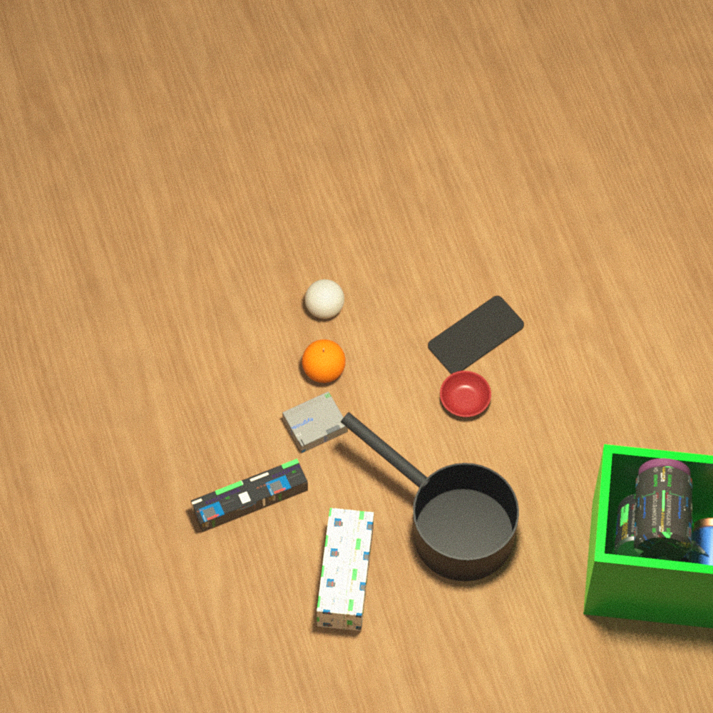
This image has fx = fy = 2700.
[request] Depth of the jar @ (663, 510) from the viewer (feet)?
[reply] approximately 13.6 feet
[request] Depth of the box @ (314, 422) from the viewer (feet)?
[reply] approximately 14.6 feet
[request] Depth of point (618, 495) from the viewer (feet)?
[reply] approximately 14.3 feet
